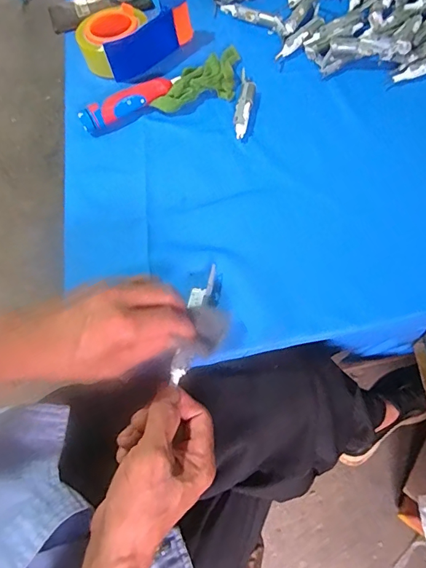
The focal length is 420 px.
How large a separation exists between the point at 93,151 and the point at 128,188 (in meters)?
0.083

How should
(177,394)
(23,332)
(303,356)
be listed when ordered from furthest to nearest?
(303,356) > (177,394) > (23,332)

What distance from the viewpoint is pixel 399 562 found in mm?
849

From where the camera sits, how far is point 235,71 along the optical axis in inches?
21.85

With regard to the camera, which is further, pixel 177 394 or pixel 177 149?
pixel 177 149

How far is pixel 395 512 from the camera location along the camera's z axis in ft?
2.889

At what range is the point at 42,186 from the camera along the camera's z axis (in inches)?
52.01

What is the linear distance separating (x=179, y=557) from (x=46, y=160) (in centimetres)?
126.5

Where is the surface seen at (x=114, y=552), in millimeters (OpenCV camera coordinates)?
(-68, 186, 311)

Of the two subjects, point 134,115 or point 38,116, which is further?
point 38,116

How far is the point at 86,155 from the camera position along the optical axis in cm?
53.4

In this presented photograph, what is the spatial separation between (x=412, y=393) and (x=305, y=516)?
0.348 m

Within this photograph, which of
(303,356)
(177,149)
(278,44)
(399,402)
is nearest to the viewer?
(303,356)

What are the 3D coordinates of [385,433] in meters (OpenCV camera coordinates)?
(0.314, 0.269, 0.781)

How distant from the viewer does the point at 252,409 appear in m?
0.424

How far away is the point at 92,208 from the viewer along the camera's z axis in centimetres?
49.8

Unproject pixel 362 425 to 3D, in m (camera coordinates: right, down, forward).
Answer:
(0.228, 0.213, 0.651)

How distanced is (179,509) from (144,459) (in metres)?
0.050

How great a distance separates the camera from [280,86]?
1.805 feet

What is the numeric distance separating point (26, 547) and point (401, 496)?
801mm

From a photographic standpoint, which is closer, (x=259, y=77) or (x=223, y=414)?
(x=223, y=414)

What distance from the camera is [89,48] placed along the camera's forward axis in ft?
1.841

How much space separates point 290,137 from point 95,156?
0.254 m
